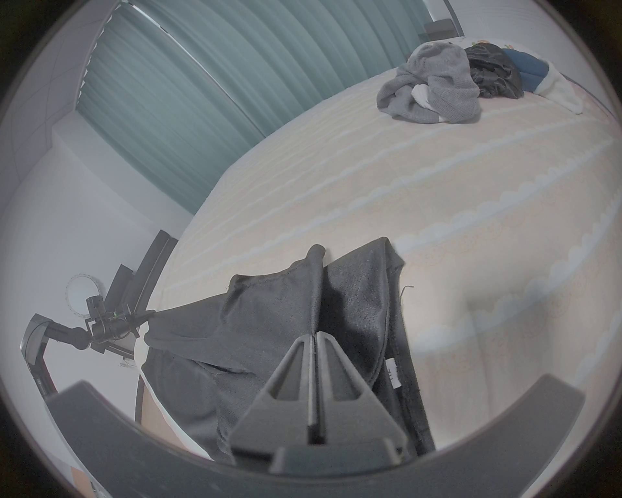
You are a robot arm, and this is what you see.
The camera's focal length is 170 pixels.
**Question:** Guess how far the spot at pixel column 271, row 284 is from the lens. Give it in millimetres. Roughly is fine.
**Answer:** 180

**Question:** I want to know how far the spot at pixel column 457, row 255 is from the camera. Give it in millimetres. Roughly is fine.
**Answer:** 104

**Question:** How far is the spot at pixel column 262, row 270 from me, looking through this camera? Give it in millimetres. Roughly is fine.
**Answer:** 221

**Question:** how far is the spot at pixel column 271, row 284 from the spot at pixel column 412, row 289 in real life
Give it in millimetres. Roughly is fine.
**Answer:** 137

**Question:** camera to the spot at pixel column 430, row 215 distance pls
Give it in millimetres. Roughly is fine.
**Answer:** 132

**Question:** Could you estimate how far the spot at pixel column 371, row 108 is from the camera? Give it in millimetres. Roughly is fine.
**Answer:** 339

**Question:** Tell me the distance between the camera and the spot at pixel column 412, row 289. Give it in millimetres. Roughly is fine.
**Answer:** 113

